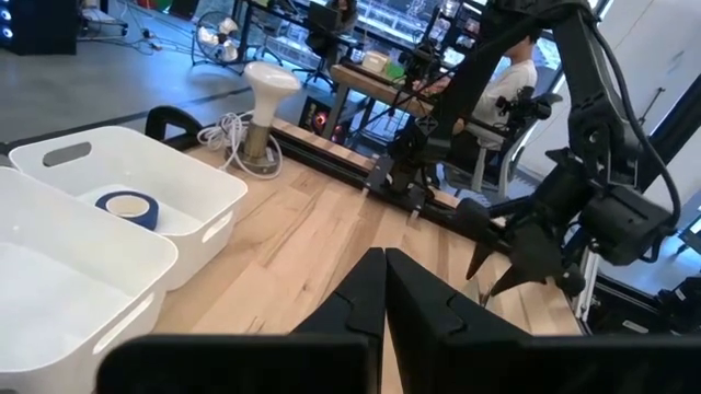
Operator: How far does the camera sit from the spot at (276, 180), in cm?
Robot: In this image, the depth of the spot at (276, 180) is roughly 63.2cm.
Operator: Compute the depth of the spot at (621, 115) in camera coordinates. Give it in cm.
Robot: The spot at (621, 115) is at a depth of 39.3cm.
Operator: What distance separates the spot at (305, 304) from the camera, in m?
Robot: The spot at (305, 304) is at a depth of 0.407m.
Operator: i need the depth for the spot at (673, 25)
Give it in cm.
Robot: Along the camera's viewing axis, the spot at (673, 25) is 331.9cm out.
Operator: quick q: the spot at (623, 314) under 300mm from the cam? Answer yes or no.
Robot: no
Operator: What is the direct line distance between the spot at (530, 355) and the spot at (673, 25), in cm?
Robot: From the spot at (530, 355) to the spot at (673, 25) it is 475.0cm.
